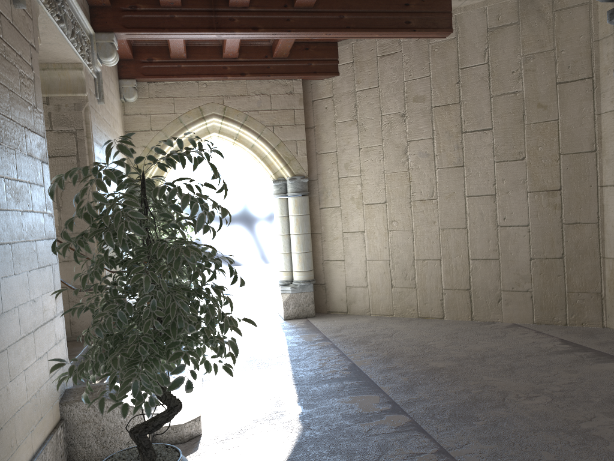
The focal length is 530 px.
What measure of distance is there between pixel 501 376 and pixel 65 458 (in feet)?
9.53

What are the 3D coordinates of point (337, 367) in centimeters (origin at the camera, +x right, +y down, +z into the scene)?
(26, 93, 440)

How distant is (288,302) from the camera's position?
6.59m

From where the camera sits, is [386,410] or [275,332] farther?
[275,332]

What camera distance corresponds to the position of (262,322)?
21.6 ft

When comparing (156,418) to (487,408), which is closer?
(156,418)

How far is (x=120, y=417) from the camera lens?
2796mm

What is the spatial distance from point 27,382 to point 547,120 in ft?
16.4

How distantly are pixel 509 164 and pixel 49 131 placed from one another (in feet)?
14.1

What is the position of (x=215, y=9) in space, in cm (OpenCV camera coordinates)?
(-81, -217, 470)

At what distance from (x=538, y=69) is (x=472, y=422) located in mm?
3755

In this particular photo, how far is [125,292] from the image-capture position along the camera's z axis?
2.08 m

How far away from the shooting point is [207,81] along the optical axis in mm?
6281

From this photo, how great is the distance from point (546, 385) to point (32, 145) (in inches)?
137

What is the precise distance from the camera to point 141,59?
6.00 metres

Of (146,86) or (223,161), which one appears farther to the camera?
(223,161)

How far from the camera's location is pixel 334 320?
20.9ft

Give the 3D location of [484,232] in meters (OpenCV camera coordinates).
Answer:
(1.89, -0.24, 5.67)

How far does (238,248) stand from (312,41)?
3.34m

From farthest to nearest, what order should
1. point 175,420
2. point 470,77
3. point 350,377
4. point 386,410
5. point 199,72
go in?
point 199,72 > point 470,77 > point 350,377 > point 386,410 > point 175,420

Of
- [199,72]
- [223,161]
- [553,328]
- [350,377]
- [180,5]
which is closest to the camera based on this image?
[350,377]

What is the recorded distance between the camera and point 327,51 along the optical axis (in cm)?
640

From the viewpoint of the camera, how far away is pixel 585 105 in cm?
504
